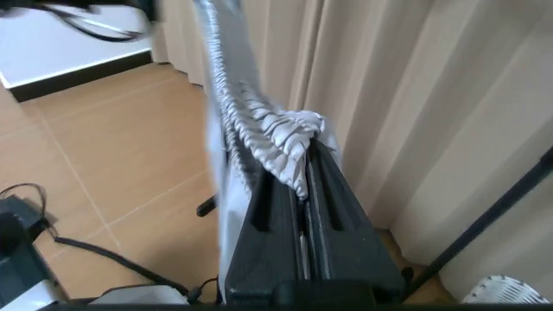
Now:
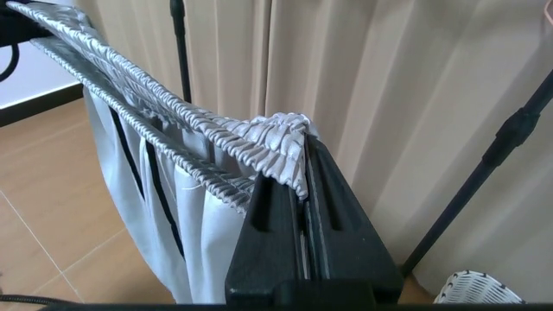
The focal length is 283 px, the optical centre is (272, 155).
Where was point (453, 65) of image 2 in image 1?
[518, 60]
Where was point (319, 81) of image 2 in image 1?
[368, 68]
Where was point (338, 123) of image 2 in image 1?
[381, 112]
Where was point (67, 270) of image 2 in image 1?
[112, 224]
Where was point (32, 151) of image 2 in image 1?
[87, 114]
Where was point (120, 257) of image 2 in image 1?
[158, 219]
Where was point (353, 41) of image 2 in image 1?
[410, 29]
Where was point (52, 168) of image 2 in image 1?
[103, 131]
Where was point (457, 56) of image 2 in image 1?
[524, 51]
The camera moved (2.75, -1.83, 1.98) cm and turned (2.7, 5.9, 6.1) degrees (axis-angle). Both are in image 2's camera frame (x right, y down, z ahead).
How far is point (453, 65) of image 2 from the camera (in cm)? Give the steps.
In image 1: (518, 60)
Lens distortion: small
Without the rotation = (518, 60) rotated by (-2.7, -5.9, -6.1) degrees = (458, 59)
Shift in y = 59 - 65 = -6 px, too small to triangulate
Depth by eye ≈ 61.0 cm
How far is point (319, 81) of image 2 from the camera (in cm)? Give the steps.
In image 1: (368, 68)
Lens distortion: small
Without the rotation = (368, 68) rotated by (-2.7, -5.9, -6.1) degrees = (327, 77)
Shift in x = 327 - 319 = 8 px, too small to triangulate
Depth by eye ≈ 77.3 cm
